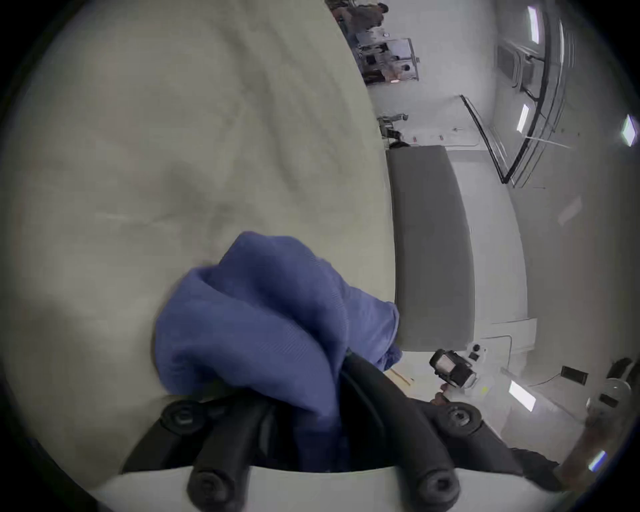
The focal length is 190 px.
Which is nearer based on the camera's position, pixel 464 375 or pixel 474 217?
pixel 464 375

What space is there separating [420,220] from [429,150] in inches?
24.80

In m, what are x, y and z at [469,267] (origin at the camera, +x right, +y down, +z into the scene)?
(0.887, 0.064, 0.904)

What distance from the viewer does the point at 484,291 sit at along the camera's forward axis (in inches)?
184.67

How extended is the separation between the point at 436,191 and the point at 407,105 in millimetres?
7077

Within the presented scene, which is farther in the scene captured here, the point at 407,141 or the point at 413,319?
the point at 407,141

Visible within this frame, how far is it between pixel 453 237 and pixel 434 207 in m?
0.230

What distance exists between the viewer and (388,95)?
16.176ft

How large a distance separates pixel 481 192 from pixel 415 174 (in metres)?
6.850

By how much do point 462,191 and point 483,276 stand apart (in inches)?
124.75

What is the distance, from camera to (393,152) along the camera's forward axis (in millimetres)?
1283

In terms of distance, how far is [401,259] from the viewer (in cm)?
108.4

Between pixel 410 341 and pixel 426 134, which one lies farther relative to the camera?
pixel 426 134

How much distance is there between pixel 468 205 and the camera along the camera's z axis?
534.8cm

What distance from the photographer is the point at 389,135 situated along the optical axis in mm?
4645

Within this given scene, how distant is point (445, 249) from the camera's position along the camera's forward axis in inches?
38.78

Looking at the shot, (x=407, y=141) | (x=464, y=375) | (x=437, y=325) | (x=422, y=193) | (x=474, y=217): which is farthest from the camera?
(x=407, y=141)

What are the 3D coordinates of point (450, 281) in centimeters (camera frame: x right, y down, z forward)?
(76.0, 14.3, 93.5)

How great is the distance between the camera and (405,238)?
1103mm

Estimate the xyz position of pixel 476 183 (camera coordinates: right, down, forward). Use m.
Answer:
(5.892, -2.755, 5.231)

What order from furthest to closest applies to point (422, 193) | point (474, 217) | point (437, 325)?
point (474, 217)
point (422, 193)
point (437, 325)

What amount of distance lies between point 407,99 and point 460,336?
307.52 inches

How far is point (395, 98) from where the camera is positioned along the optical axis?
16.363ft
